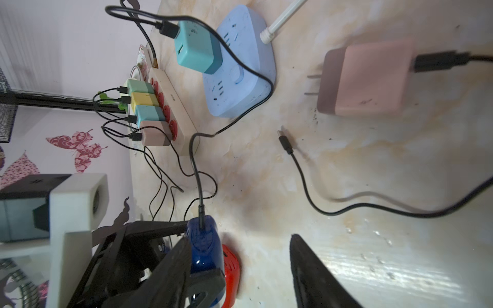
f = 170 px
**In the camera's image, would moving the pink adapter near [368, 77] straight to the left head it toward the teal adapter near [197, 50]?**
yes

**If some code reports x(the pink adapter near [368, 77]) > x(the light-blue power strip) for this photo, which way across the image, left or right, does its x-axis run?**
right

